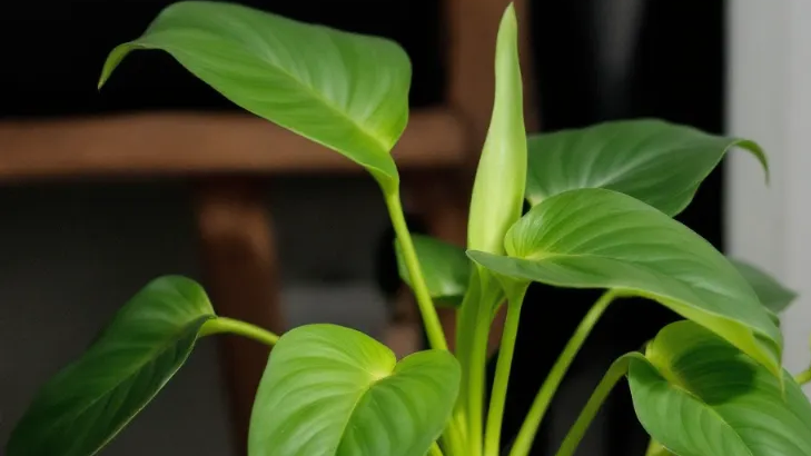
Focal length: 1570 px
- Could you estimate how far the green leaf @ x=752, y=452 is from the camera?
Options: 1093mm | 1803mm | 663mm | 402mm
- 663mm
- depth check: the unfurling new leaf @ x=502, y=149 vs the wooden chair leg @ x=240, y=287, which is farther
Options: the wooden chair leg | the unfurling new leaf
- the wooden chair leg
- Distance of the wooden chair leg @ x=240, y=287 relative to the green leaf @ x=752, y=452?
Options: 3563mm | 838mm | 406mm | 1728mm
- 406mm
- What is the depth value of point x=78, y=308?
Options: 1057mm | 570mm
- 1057mm
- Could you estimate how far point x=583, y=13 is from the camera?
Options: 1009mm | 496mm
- 1009mm
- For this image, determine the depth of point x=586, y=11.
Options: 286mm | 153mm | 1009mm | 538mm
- 1009mm
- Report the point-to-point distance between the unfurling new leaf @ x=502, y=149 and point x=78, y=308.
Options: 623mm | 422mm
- 422mm
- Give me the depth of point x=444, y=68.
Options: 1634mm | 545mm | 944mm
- 944mm
